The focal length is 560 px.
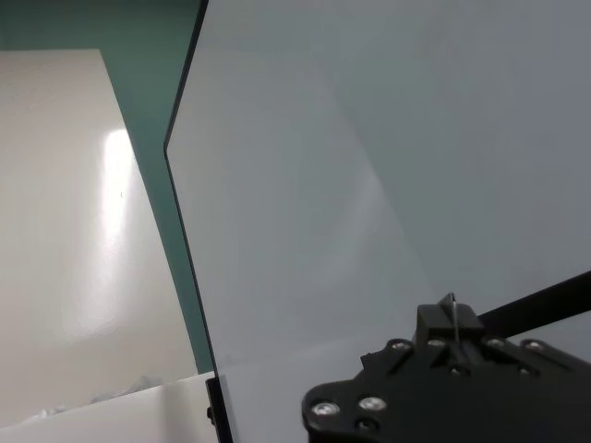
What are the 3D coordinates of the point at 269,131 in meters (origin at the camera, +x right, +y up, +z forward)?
(-0.034, 0.095, 0.542)

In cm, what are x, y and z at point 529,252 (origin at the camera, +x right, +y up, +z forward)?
(11.0, -1.1, 27.5)

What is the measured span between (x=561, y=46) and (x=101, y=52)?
180.9 cm

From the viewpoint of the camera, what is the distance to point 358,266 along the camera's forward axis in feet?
1.382

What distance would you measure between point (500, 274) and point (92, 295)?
3.756 ft

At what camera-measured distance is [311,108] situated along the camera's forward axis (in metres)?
0.455

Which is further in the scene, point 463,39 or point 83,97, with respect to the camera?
point 83,97

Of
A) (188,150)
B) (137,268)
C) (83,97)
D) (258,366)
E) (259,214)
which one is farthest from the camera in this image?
(83,97)

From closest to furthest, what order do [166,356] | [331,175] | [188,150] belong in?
1. [331,175]
2. [188,150]
3. [166,356]

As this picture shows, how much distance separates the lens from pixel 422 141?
0.334 metres

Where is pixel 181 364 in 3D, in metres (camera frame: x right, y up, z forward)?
(-0.272, -0.300, 1.248)

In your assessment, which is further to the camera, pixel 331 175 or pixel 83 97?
pixel 83 97

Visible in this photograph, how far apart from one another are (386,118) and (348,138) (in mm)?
51

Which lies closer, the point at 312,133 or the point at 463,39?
the point at 463,39

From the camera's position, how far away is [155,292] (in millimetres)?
1326

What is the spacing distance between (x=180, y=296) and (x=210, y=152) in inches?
28.69

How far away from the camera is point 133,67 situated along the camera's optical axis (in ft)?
6.045

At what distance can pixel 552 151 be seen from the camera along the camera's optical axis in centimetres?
25.5

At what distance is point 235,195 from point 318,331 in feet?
0.749

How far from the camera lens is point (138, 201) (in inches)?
57.65

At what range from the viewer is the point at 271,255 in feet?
1.896

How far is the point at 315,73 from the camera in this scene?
17.43 inches
